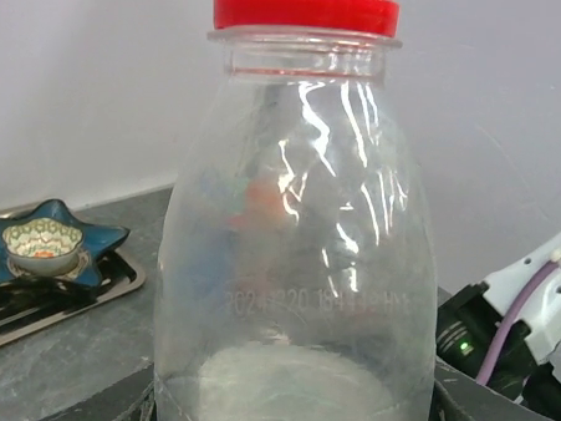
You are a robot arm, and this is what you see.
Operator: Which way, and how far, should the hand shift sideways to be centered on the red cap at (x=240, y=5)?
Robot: left 0.8 cm
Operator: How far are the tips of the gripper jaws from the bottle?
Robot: 7.7 cm
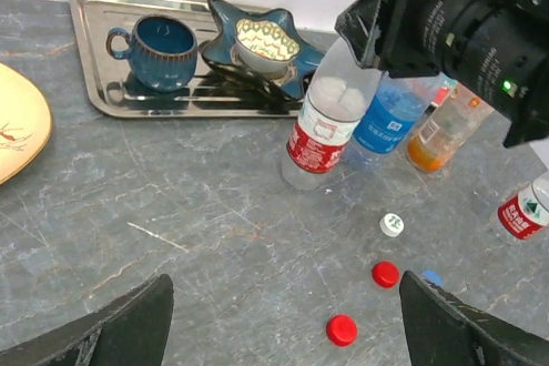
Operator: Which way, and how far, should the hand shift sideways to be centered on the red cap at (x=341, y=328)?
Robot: right 5.3 cm
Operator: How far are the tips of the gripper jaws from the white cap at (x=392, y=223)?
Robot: 43.7 cm
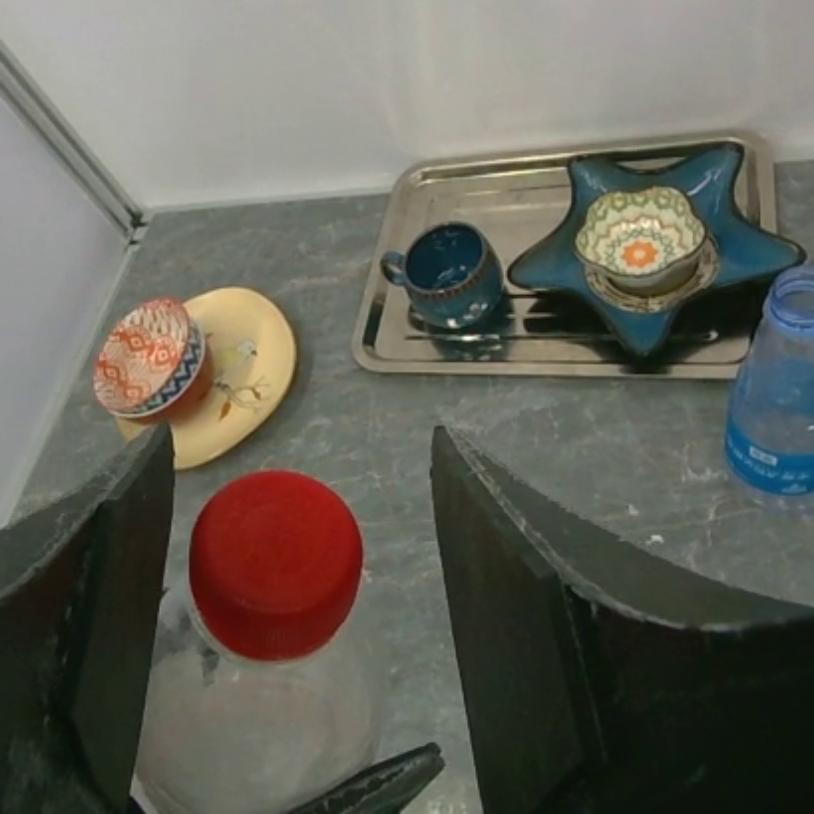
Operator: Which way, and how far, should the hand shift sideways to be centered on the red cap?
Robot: left 0.5 cm
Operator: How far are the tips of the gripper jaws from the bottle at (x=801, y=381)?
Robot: 35.2 cm
